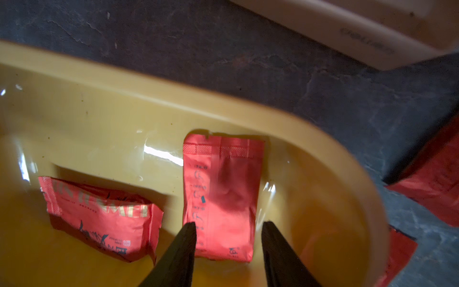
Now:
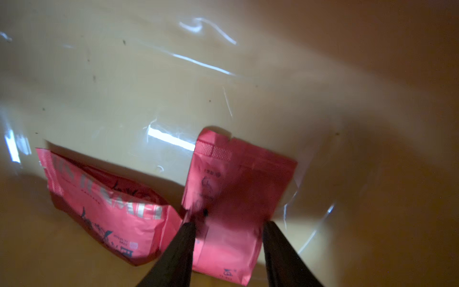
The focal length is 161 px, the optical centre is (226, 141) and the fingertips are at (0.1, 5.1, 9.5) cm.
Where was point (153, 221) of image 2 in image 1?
[141, 218]
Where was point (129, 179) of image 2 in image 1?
[119, 190]
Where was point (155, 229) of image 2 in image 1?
[143, 226]
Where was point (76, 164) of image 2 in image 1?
[74, 184]
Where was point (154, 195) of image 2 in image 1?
[139, 199]
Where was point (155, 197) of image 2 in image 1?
[140, 200]
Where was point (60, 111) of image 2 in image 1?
[59, 139]
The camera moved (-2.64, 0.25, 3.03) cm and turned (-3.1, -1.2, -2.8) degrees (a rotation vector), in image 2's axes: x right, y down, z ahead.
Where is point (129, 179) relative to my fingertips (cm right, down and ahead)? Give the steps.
Same point in image 1: (119, 190)
Lens distortion: small, but non-square pixels can throw off triangulation
Estimated depth ≈ 11.0 cm
Right of the camera = (x - centre x) × depth / focal length = (129 - 226) × 11.0 / 161 = -6.6 cm
Down from the camera = (y - centre y) × depth / focal length = (179 - 141) × 11.0 / 161 = 2.6 cm
From the fingertips = (right, down, depth) - fingertips = (-6.6, 2.6, 11.0) - (0.1, 5.1, 9.5) = (-6.7, -2.5, 1.5) cm
Would the fingertips close on that exact spot? no
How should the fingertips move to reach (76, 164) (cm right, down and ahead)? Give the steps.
Same point in image 1: (74, 184)
Lens distortion: small
Corrected for the turn = (74, 184) rotated by (3.1, 1.2, 2.8) degrees = (80, 167)
Shift in x = 80 - 76 = 4 px, too small to triangulate
Estimated depth ≈ 10.9 cm
Right of the camera = (x - centre x) × depth / focal length = (76 - 226) × 10.9 / 161 = -10.2 cm
Down from the camera = (y - centre y) × depth / focal length = (164 - 141) × 10.9 / 161 = 1.6 cm
From the fingertips = (right, down, depth) - fingertips = (-10.2, 1.6, 10.9) - (0.1, 5.1, 9.5) = (-10.3, -3.5, 1.4) cm
Would the fingertips close on that exact spot? no
